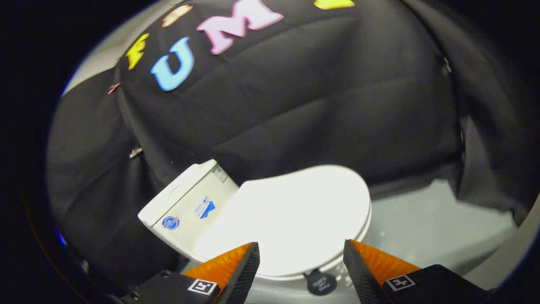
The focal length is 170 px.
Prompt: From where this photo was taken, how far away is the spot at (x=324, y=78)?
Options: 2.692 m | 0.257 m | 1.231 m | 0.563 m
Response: 0.563 m

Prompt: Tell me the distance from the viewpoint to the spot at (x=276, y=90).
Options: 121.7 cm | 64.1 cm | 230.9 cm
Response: 64.1 cm

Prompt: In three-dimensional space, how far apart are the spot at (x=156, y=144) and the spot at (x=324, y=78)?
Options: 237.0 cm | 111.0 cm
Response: 111.0 cm

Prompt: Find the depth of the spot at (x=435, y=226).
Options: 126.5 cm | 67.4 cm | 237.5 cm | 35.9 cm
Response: 35.9 cm

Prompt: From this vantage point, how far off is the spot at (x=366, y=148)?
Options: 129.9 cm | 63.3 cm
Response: 63.3 cm

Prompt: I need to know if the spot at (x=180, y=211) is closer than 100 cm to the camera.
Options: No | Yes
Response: Yes

